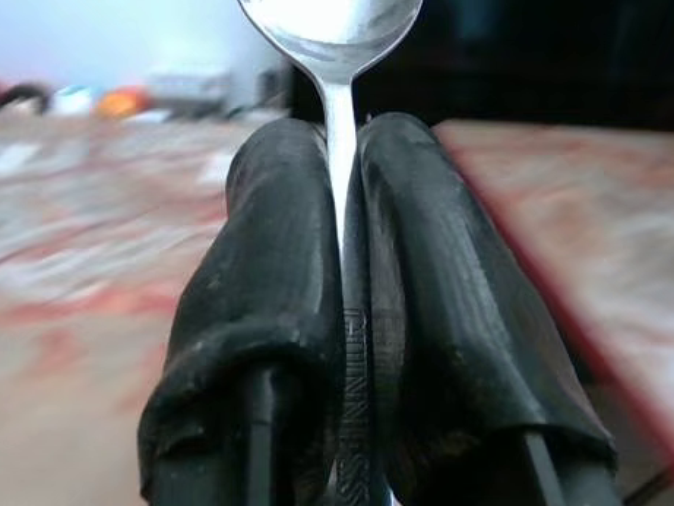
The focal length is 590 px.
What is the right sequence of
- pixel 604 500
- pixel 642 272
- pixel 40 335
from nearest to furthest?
pixel 604 500 < pixel 40 335 < pixel 642 272

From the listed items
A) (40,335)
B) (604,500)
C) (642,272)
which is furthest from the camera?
(642,272)

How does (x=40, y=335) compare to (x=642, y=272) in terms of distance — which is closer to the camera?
(x=40, y=335)

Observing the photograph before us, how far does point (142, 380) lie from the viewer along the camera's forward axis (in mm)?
319

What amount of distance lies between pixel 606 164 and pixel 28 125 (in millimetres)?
830

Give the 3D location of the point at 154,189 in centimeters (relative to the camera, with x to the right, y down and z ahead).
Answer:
(-18.4, -6.4, 58.4)

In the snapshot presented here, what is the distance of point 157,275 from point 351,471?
372 mm

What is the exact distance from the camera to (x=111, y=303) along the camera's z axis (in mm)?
388

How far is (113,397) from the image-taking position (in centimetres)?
30.7

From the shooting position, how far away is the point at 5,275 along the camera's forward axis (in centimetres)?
41.1

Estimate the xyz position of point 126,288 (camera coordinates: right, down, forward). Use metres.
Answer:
(-0.145, 0.025, 0.404)

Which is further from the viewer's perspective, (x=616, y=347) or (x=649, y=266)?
(x=649, y=266)

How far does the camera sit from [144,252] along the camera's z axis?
455mm

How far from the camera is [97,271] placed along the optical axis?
42.5cm

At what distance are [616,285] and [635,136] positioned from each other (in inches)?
22.68

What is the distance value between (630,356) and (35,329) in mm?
363

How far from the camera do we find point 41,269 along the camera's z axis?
1.387 ft

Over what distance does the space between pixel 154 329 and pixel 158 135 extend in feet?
1.733

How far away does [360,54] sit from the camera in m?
0.107

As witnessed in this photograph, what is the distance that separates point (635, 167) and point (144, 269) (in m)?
0.691

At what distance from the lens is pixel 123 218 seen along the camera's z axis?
51.0 cm

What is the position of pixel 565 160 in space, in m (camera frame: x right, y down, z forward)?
(0.317, -0.130, 0.826)
